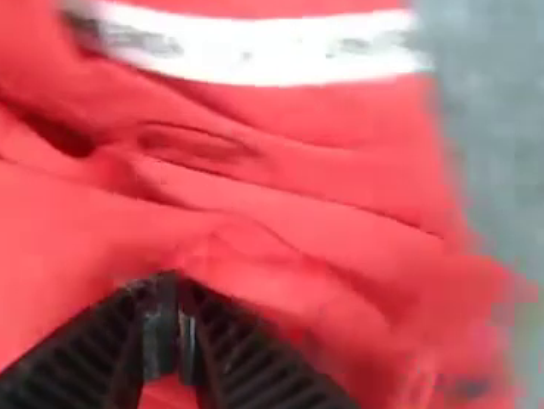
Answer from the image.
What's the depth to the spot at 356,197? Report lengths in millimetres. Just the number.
142
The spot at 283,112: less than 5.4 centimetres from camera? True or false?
False.
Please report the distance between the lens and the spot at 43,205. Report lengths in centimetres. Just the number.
13
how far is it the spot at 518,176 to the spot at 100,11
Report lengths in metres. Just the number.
0.10
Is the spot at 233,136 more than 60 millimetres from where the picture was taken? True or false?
True.
